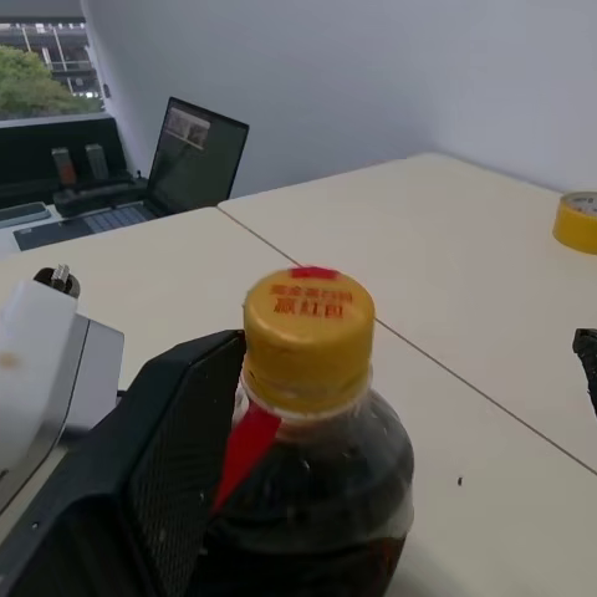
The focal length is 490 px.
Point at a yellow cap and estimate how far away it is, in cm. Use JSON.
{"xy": [310, 316], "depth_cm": 9.5}
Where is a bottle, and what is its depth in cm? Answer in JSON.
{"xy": [315, 513], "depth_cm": 10.9}
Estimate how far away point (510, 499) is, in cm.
24.7
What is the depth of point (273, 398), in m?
0.098
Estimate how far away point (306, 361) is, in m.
0.091
